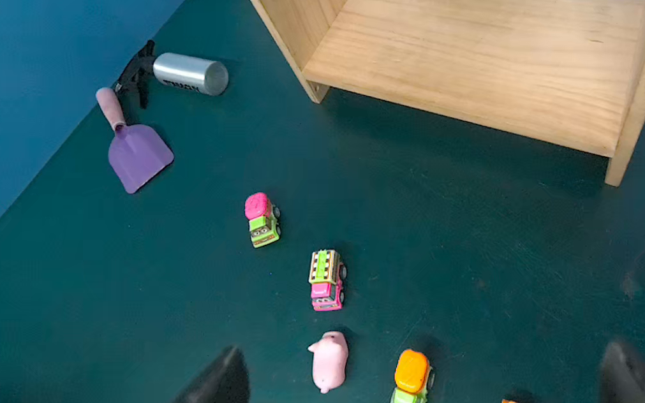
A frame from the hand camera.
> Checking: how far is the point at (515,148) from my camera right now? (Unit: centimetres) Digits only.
45.9
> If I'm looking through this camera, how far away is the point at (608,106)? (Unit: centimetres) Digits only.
36.9
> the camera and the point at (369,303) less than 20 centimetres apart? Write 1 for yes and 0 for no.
0
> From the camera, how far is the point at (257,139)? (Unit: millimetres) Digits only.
609
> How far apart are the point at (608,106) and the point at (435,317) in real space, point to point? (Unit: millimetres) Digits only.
259
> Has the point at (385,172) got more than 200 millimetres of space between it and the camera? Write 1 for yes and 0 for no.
1
